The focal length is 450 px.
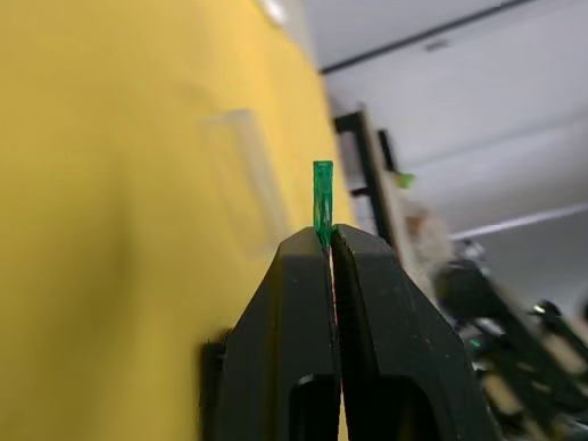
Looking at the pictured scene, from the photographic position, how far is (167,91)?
0.800 feet

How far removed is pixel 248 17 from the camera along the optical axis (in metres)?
0.449

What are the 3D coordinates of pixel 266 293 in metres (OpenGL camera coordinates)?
(-0.004, -0.012, -0.073)

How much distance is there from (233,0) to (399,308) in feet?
1.372

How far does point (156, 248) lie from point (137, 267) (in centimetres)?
1.8

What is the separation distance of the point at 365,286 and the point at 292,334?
1.4 centimetres

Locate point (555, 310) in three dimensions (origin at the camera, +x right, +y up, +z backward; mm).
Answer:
(140, -48, -245)

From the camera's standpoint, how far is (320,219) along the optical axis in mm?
95

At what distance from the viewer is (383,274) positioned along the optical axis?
0.235ft

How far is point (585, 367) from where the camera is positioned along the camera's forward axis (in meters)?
0.227

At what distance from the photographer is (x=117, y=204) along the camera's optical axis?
7.00 inches

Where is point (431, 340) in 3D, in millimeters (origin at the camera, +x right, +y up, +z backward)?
(19, -16, -63)

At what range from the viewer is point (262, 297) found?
72mm

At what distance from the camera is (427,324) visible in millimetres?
66

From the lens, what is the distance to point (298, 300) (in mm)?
68
